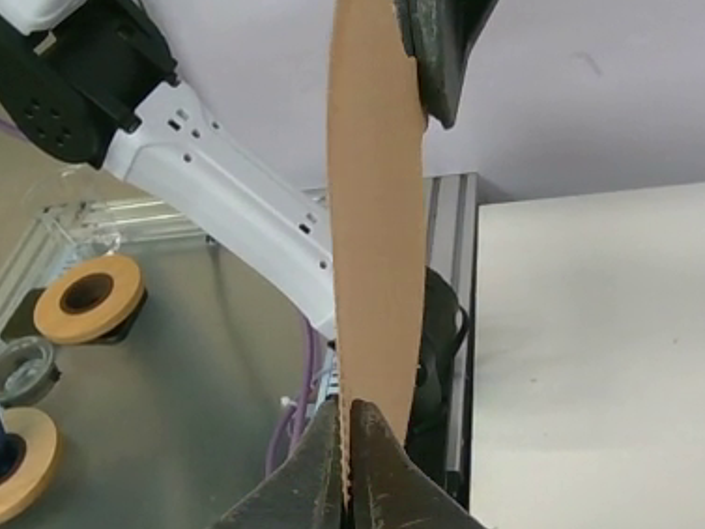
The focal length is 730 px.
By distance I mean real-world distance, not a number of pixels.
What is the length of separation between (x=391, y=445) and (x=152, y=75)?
0.41 metres

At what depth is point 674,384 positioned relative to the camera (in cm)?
56.3

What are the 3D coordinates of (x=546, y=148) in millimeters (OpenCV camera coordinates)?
(204, -120, 779)

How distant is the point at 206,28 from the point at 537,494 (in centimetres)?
54.0

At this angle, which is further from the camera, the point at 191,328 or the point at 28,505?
the point at 191,328

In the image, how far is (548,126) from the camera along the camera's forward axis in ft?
2.49

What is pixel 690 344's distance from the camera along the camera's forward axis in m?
0.58

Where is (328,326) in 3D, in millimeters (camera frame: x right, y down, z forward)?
(-17, 44, 512)

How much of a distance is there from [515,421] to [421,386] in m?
0.10

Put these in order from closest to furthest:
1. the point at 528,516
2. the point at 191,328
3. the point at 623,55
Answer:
the point at 528,516, the point at 623,55, the point at 191,328

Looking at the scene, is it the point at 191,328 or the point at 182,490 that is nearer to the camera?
the point at 182,490

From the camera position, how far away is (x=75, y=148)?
1.500 ft

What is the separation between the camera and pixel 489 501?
531 mm

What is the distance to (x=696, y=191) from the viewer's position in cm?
70.9

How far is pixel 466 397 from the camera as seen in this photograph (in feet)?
2.00

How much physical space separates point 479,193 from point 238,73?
11.45 inches

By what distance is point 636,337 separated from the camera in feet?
1.98

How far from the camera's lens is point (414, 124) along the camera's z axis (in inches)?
7.46

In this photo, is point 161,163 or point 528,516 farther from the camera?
point 528,516

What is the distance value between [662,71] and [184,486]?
576mm

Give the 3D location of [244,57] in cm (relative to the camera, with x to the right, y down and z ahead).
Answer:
(-11.0, -20.9, 76.4)

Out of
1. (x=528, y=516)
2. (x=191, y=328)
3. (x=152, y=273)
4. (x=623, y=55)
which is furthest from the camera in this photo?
(x=152, y=273)

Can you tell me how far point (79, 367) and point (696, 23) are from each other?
673mm
